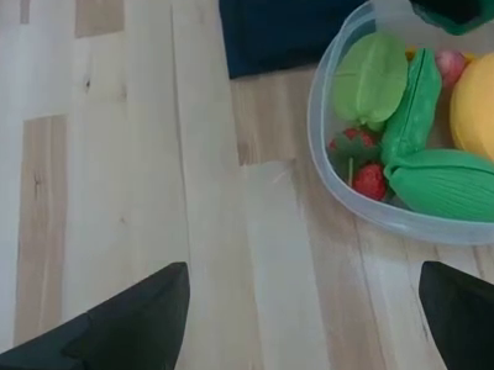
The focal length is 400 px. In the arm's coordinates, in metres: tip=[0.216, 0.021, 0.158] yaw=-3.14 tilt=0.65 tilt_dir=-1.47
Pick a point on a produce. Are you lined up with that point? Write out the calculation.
Produce: pixel (448, 183)
Where the gripper would land if lowered straight down: (302, 307)
Offset right in the image ≈ 0.088 m
Offset up in the image ≈ 0.070 m
Image right, in the arm's axes = (cos(yaw), sin(yaw)) = (cos(-3.14), sin(-3.14)) = (-1.000, -0.002)
Image up, in the arm's axes = (-sin(yaw), cos(yaw)) = (0.002, -1.000)
Move = offset right × image right + offset up × image up = 0.088 × (-1.000, -0.002) + 0.070 × (0.002, -1.000) = (-0.088, -0.070) m
New position = tip + move = (0.216, 0.021) + (-0.088, -0.070) = (0.128, -0.049) m
Distance to move = √((-0.088)² + (-0.070)²) = 0.112 m
Lined up (within 0.02 m)? 0.112 ≥ 0.02, so no
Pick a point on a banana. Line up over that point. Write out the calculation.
Banana: pixel (479, 131)
Where the gripper would land if lowered straight down: (302, 307)
Offset right in the image ≈ 0.122 m
Offset up in the image ≈ 0.115 m
Image right, in the arm's axes = (cos(yaw), sin(yaw)) = (cos(-3.14), sin(-3.14)) = (-1.000, -0.002)
Image up, in the arm's axes = (-sin(yaw), cos(yaw)) = (0.002, -1.000)
Move = offset right × image right + offset up × image up = 0.122 × (-1.000, -0.002) + 0.115 × (0.002, -1.000) = (-0.122, -0.115) m
New position = tip + move = (0.216, 0.021) + (-0.122, -0.115) = (0.094, -0.094) m
Distance to move = √((-0.122)² + (-0.115)²) = 0.168 m
Lined up before moving (within 0.02 m)? 0.168 ≥ 0.02, so no
